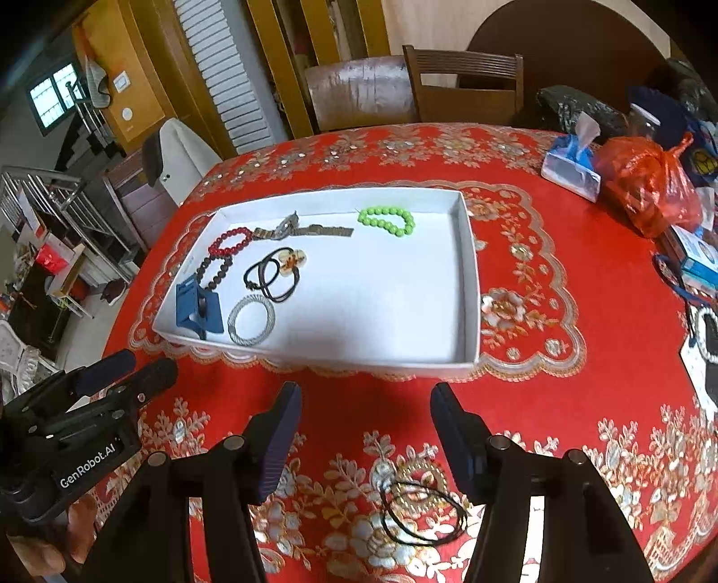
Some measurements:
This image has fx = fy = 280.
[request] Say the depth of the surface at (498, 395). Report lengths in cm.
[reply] I'd estimate 19.5cm.
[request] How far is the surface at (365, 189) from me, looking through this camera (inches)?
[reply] Looks like 11.9in.
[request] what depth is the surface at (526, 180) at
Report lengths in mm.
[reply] About 327mm.
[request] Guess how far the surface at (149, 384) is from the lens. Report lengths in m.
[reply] 0.115m, roughly.
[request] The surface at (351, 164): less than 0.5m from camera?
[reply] Yes.
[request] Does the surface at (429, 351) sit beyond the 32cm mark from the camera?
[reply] No.
